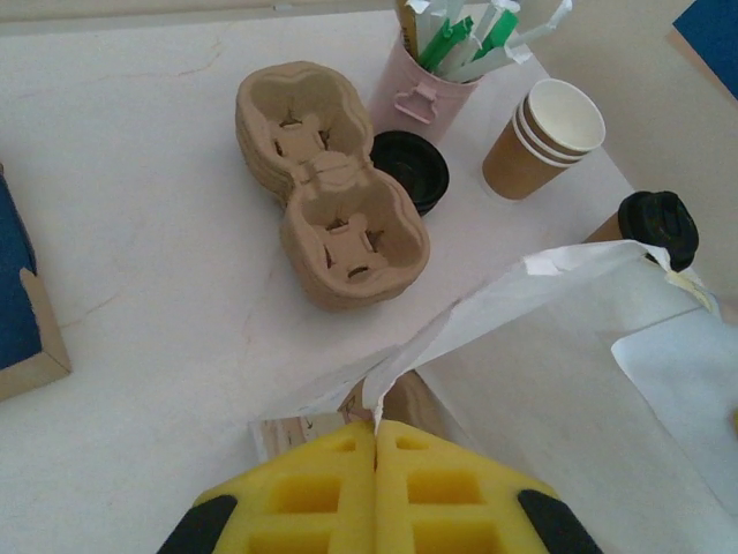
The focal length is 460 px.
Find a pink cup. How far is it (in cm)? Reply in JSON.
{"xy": [413, 100], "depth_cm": 43.1}
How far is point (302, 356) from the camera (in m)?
0.38
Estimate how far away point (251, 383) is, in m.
0.36
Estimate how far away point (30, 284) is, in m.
0.29
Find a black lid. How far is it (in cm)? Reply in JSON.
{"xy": [652, 218], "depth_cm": 43.5}
